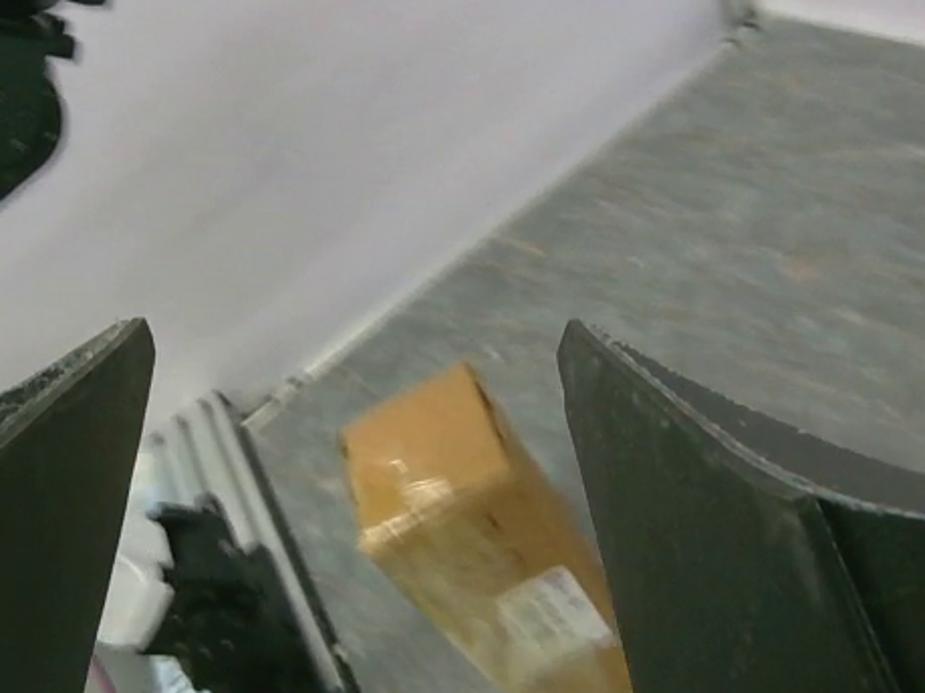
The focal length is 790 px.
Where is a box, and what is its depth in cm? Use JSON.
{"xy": [462, 518], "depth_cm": 32.1}
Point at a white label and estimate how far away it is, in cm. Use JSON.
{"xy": [553, 621], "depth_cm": 37.2}
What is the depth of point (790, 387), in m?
0.53
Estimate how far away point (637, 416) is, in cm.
11.0
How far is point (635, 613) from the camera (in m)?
0.11
